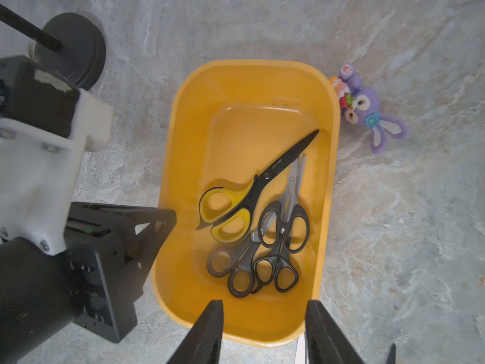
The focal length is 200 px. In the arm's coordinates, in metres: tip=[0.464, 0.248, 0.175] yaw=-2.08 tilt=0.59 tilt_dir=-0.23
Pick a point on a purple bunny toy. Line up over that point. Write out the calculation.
Purple bunny toy: pixel (358, 99)
Where the gripper would land: (287, 251)
Offset right in the picture ≈ 0.075 m
Offset up in the picture ≈ 0.152 m
Picture right, in the arm's axes = (cos(yaw), sin(yaw)) = (cos(-2.08), sin(-2.08)) = (-0.487, -0.873)
Picture up, in the arm's axes = (-sin(yaw), cos(yaw)) = (0.873, -0.487)
Move = offset right * picture right + offset up * picture up = 0.075 * (-0.487, -0.873) + 0.152 * (0.873, -0.487) = (0.096, -0.139) m
Target = tip + move = (0.464, 0.248) + (0.096, -0.139) = (0.560, 0.109) m
Length of the move = sqrt(0.096^2 + (-0.139)^2) = 0.169 m
Lined up already (within 0.02 m)? 0.169 >= 0.02, so no
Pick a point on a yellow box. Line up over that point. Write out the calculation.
Yellow box: pixel (247, 106)
Where the gripper would land: (287, 251)
Offset right in the picture ≈ -0.052 m
Offset up in the picture ≈ 0.168 m
Picture right, in the arm's axes = (cos(yaw), sin(yaw)) = (cos(-2.08), sin(-2.08)) = (-0.487, -0.873)
Picture up, in the arm's axes = (-sin(yaw), cos(yaw)) = (0.873, -0.487)
Move = offset right * picture right + offset up * picture up = -0.052 * (-0.487, -0.873) + 0.168 * (0.873, -0.487) = (0.172, -0.036) m
Target = tip + move = (0.464, 0.248) + (0.172, -0.036) = (0.636, 0.212) m
Length of the move = sqrt(0.172^2 + (-0.036)^2) = 0.176 m
Lined up already (within 0.02 m)? 0.176 >= 0.02, so no
